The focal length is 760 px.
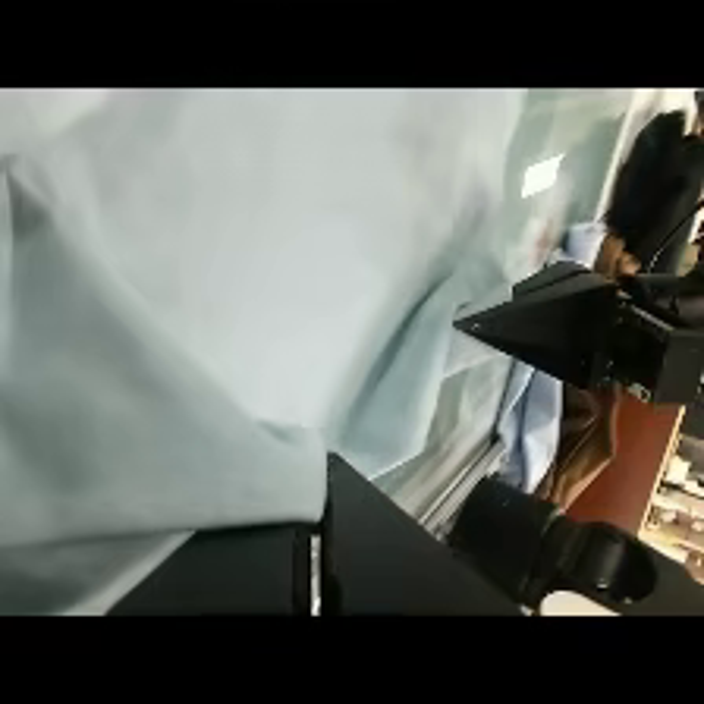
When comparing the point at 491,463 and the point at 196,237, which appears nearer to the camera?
the point at 196,237

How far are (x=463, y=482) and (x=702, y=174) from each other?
1.386 ft

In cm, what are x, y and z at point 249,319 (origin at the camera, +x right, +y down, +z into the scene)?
(-3.0, -1.7, 28.6)

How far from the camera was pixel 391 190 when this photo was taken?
34.6 centimetres

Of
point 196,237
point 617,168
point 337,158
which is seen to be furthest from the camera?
point 617,168

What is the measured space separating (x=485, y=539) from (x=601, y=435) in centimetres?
20.2

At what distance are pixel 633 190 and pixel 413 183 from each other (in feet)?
1.734

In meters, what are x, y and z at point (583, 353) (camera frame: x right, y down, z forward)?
(0.136, -0.006, 0.402)

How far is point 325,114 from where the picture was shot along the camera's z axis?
0.282 m

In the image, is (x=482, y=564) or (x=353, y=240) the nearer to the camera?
(x=353, y=240)

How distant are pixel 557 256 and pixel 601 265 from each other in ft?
0.230

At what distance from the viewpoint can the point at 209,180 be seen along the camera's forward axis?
0.788 ft

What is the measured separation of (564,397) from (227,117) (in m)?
0.564

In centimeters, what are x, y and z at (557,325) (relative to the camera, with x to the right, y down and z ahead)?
(12.1, -2.1, 39.8)

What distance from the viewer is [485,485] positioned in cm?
65.3

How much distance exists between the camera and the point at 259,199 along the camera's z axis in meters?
0.266

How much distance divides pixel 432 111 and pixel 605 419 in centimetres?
46.7

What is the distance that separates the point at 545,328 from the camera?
0.399 meters

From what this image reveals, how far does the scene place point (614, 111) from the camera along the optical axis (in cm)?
66.2

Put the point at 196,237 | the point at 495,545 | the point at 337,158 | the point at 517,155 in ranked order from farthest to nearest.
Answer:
the point at 495,545
the point at 517,155
the point at 337,158
the point at 196,237

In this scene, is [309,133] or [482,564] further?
[482,564]

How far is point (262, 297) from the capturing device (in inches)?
11.34

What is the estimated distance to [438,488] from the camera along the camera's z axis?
0.603 metres
